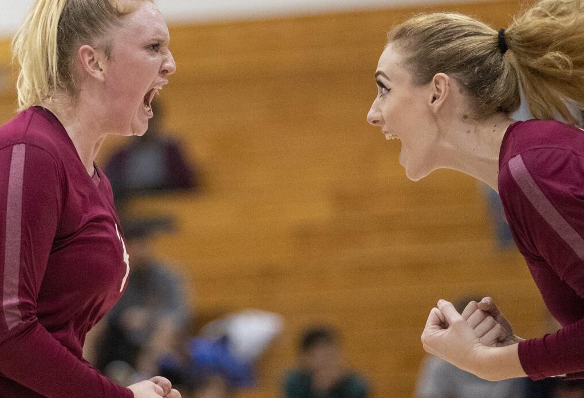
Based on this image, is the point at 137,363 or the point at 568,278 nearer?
the point at 568,278

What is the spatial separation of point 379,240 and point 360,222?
0.30 metres

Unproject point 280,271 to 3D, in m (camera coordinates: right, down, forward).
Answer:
(-0.09, 0.53, 14.96)

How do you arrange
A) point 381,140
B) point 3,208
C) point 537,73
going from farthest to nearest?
point 381,140 > point 537,73 > point 3,208

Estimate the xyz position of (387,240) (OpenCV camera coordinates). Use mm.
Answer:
(709, 304, 15108)

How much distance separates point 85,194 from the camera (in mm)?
4129

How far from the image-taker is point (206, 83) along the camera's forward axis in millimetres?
18353

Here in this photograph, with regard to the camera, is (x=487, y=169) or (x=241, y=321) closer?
(x=487, y=169)

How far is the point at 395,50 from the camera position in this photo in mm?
4847

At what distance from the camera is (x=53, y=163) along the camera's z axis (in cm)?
395

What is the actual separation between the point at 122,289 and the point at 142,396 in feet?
1.29

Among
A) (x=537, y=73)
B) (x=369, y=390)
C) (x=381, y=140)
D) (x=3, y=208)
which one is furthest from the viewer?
(x=381, y=140)

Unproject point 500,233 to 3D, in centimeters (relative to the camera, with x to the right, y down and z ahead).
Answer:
(147, 24, 1434)

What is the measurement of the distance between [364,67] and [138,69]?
13353mm

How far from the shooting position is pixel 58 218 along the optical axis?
3943 mm

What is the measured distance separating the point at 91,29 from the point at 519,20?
1.04m

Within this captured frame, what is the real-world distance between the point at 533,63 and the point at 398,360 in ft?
30.0

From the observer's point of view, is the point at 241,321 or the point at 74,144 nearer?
the point at 74,144

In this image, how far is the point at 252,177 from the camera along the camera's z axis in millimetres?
16596

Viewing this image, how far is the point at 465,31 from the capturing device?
4.73 metres

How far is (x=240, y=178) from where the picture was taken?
16.6 metres

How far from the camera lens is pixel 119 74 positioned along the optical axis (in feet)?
14.5

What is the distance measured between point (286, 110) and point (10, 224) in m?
13.9
